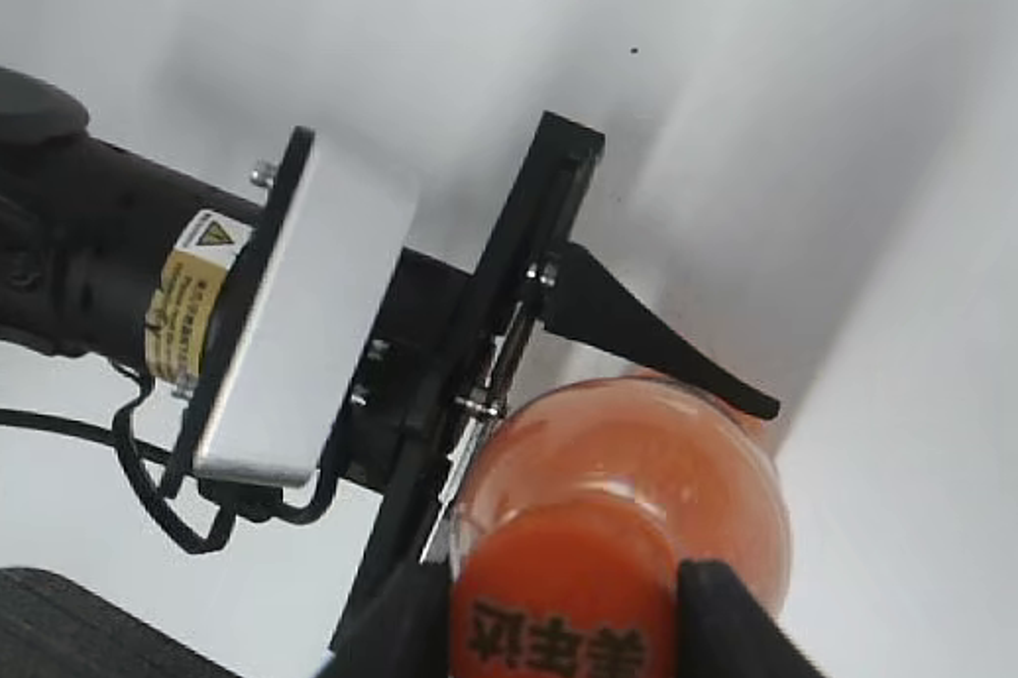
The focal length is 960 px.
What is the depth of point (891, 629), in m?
0.338
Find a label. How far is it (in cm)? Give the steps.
Position in the image: (211, 240)
Opposite edges: (160, 379), (220, 214)
Size in pixels = √((220 - 160)² + (379 - 214)²) = 176 px
Real size ≈ 4.7 cm
Depth = focal length × real size / size in pixels = 960 × 4.7 / 176 = 25.6 cm
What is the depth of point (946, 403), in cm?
33.0
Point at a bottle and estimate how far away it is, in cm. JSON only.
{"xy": [574, 590], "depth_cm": 11.2}
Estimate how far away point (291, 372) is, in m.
0.182
